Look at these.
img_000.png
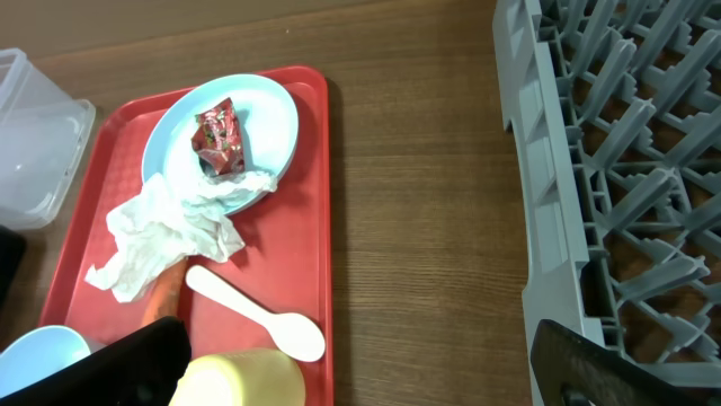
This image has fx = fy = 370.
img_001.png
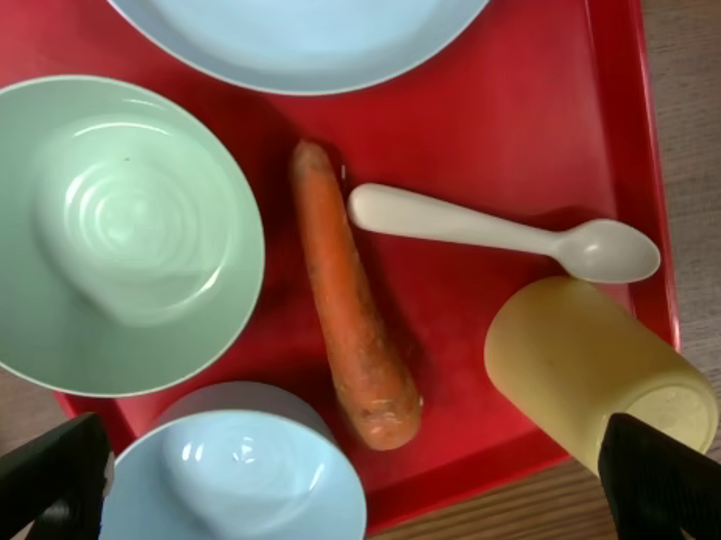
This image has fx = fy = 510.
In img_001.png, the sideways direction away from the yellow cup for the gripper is left.
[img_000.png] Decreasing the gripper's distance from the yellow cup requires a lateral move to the left.
